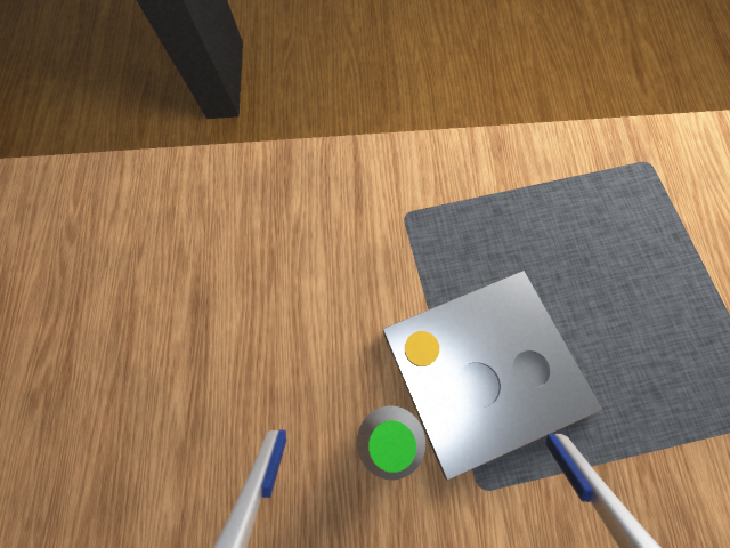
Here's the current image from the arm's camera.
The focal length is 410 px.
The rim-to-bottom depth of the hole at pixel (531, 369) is 6 millimetres.
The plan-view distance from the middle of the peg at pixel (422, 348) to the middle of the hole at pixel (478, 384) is 57 millimetres.
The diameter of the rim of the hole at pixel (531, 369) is 32 millimetres.
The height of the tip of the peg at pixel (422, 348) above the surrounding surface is 9 millimetres.
